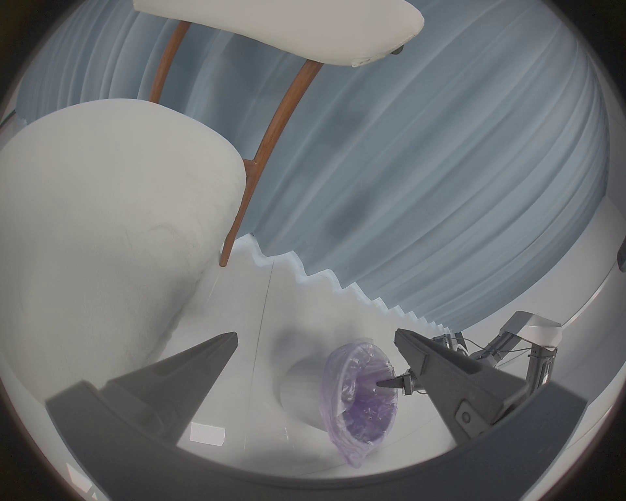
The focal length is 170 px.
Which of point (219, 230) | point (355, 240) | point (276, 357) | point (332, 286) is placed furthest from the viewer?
point (332, 286)

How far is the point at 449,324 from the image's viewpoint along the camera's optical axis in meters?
1.244

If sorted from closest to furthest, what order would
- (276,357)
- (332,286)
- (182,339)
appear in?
1. (182,339)
2. (276,357)
3. (332,286)

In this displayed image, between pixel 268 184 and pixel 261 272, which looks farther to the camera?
pixel 261 272

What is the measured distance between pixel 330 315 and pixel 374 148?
2.119 feet

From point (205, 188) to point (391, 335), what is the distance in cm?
105.8

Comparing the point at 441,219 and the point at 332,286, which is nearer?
the point at 441,219

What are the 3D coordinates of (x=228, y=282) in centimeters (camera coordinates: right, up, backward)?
(-28.5, -10.5, -52.7)

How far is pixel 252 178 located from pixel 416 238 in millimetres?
585

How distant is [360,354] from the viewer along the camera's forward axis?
1.204 feet

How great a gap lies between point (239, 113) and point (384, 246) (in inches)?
26.57

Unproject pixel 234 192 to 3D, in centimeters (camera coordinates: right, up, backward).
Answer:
(-8.8, 6.5, -17.2)

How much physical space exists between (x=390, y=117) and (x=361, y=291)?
788 millimetres

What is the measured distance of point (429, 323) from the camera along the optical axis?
1.204 metres

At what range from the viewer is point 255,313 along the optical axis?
510mm

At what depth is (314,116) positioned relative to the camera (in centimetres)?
37.2

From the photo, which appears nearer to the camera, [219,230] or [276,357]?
[219,230]

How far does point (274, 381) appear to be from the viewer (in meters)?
0.412

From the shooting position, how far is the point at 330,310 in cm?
71.7

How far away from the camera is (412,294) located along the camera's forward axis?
847mm

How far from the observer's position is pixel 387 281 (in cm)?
80.8

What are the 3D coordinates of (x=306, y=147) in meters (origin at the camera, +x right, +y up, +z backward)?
(-0.019, 0.298, -0.443)

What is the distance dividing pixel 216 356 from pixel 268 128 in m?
0.330
